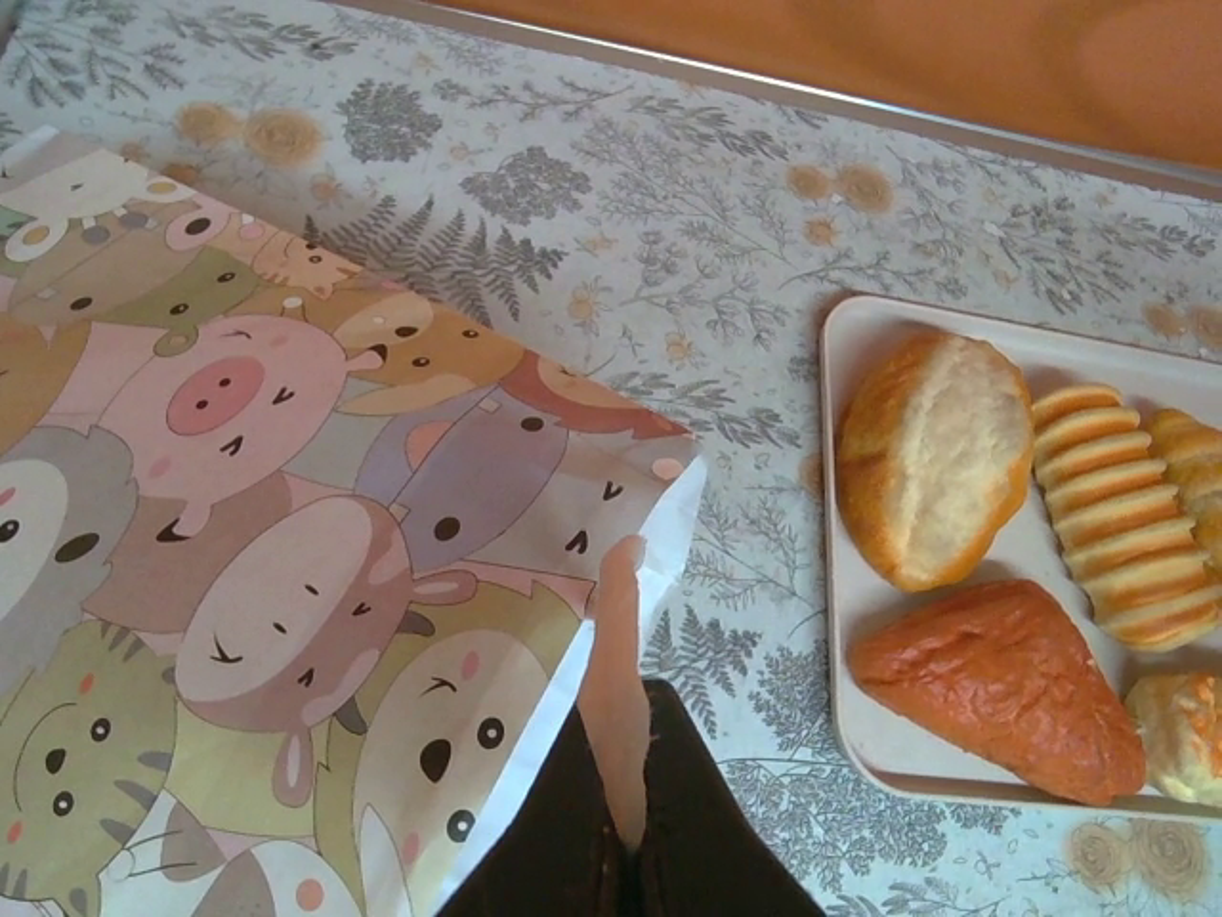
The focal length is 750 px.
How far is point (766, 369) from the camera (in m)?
0.42
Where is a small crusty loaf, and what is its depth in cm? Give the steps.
Position in the image: (936, 430)
Edge pixels: (861, 553), (1005, 358)
Apparent span = √((1005 − 861)² + (553 − 358)²) = 242 px
True span ≈ 12.5 cm
Depth = focal length × true span / apparent span = 750 × 12.5 / 242 = 38.7 cm
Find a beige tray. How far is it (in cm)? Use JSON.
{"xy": [905, 759], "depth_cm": 34.8}
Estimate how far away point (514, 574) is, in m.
0.16
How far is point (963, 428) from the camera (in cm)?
35.2
